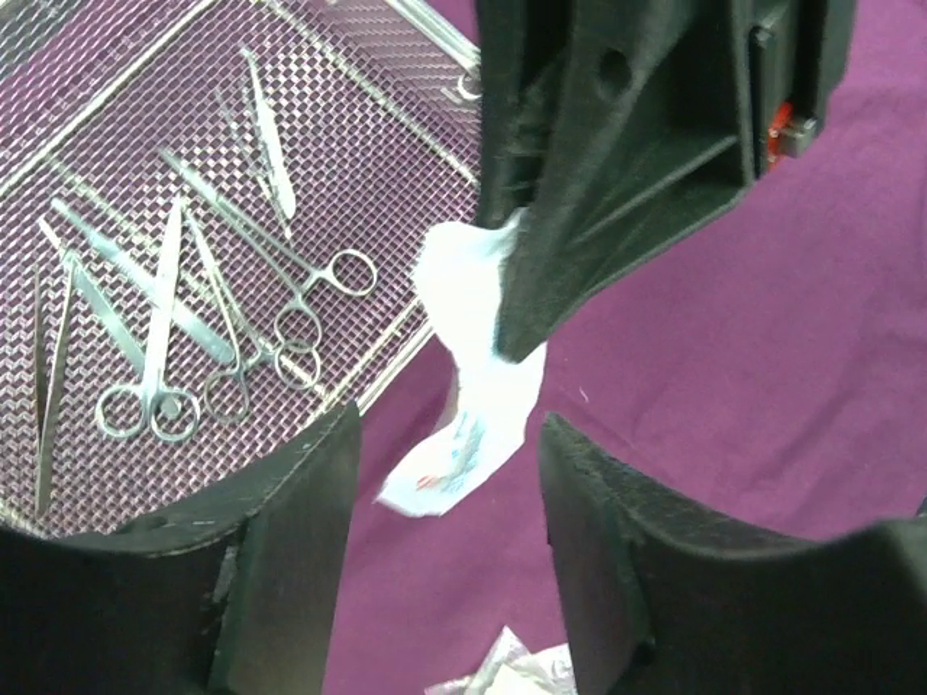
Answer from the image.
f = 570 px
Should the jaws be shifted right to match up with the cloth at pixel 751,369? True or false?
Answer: true
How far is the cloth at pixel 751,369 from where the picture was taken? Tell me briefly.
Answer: Approximately 14.4 inches.
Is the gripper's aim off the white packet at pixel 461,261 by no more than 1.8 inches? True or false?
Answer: true
